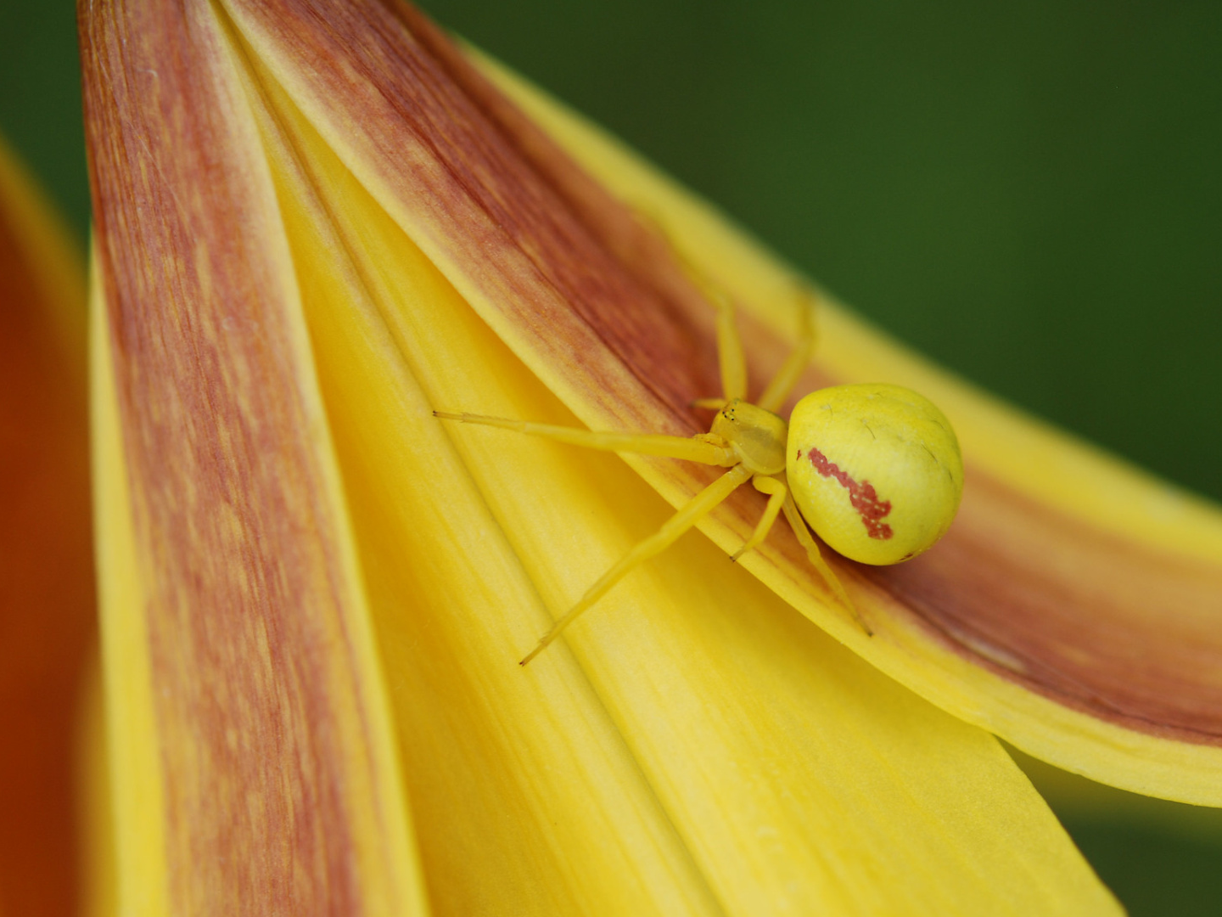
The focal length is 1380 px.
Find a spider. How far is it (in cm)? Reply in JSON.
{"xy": [795, 462], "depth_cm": 6.1}
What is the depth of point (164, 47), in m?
0.043
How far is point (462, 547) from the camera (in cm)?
4.3
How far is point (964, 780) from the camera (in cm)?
4.5
